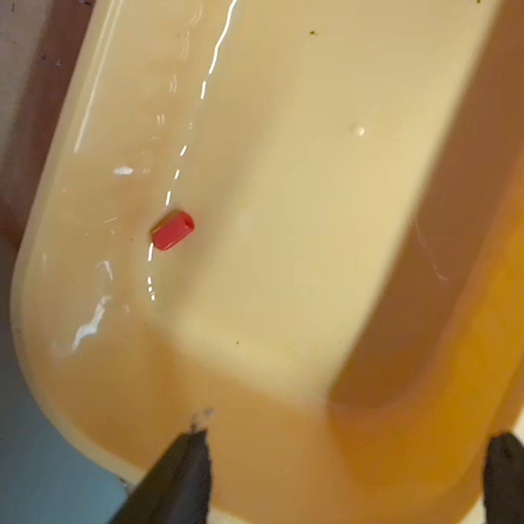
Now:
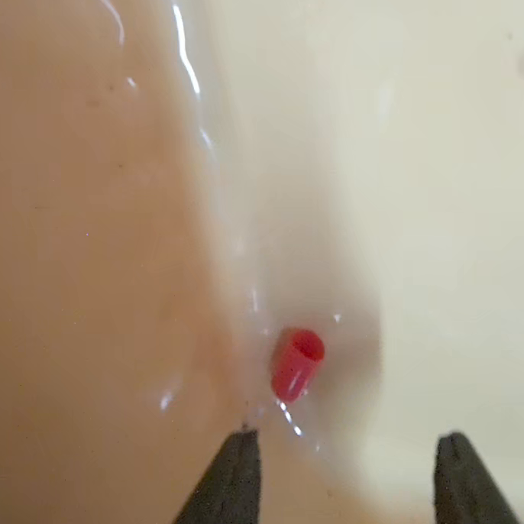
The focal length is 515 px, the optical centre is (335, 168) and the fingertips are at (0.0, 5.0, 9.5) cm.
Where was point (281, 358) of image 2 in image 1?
[158, 231]
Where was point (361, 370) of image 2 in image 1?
[202, 255]
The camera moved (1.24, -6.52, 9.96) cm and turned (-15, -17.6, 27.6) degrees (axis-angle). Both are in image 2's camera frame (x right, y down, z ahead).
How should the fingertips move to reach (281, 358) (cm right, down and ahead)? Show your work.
Match in image 1: (158, 231)
Lens distortion: small
Corrected for the turn = (158, 231) rotated by (15, 17.6, -27.6) degrees = (333, 134)
Disparity in y = 134 − 358 = -224 px
Pixels from centre = 134 − 168 = -34 px
Depth = (focal length × move down − pixels from centre × move ahead) / disparity = (515 × (-6.52) − (-34) × 9.96) / (-224) = (-3357.8 − (-338.64)) / (-224) = -3019.16 / (-224) = 13.5 cm
Right of the camera ≈ -1.4 cm
Down from the camera ≈ 4.7 cm
Offset = (right, down, depth) − fingertips = (-1.4, 4.7, 13.5) − (0.0, 5.0, 9.5) = (-1.4, -0.3, 4.0) cm
Between the fingers? no
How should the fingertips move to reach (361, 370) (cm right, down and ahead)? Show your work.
Match in image 1: (202, 255)
Lens distortion: small
Corrected for the turn = (202, 255) rotated by (15, 17.6, -27.6) degrees = (380, 135)
Disparity in y = 135 − 370 = -235 px
Pixels from centre = 135 − 168 = -33 px
Depth = (focal length × move down − pixels from centre × move ahead) / disparity = (515 × (-6.52) − (-33) × 9.96) / (-235) = (-3357.8 − (-328.68)) / (-235) = -3029.12 / (-235) = 12.9 cm
Right of the camera ≈ 0.6 cm
Down from the camera ≈ 4.8 cm
Offset = (right, down, depth) − fingertips = (0.6, 4.8, 12.9) − (0.0, 5.0, 9.5) = (0.6, -0.2, 3.4) cm
Between the fingers? no
